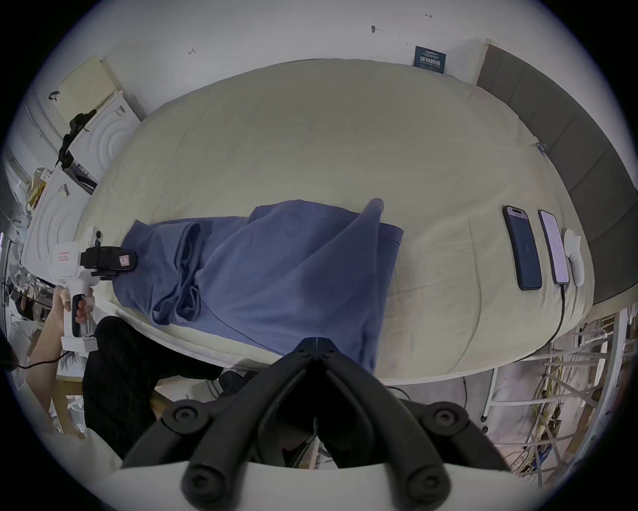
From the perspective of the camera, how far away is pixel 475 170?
0.814 ft

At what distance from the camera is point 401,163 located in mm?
262

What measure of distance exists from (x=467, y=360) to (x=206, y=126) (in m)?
0.720

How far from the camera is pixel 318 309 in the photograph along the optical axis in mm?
160

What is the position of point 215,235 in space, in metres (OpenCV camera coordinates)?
(-0.149, -0.030, 0.246)

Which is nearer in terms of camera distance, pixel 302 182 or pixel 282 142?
pixel 302 182

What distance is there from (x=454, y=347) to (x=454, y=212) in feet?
0.612

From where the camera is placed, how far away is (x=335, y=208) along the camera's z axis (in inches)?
8.63

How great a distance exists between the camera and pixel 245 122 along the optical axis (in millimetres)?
346

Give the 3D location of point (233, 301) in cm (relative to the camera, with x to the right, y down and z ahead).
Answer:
(-9.3, 5.0, 18.7)

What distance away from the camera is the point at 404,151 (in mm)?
272

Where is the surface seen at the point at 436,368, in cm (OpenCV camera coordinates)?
(13.7, 13.1, 16.8)

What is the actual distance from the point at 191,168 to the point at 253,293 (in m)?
0.330

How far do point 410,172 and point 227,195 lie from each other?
0.294m

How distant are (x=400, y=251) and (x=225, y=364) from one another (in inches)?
11.00

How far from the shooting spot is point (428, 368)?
16.9 cm

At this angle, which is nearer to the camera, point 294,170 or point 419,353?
point 419,353

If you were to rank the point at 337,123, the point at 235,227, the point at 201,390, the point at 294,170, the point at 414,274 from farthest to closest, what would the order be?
the point at 201,390 → the point at 337,123 → the point at 294,170 → the point at 235,227 → the point at 414,274

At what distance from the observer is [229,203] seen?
0.875ft

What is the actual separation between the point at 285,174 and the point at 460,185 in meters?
0.286

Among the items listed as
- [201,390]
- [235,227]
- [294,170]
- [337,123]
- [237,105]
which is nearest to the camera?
[235,227]

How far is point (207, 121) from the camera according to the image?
0.388 meters

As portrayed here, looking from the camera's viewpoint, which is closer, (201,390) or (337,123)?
(337,123)
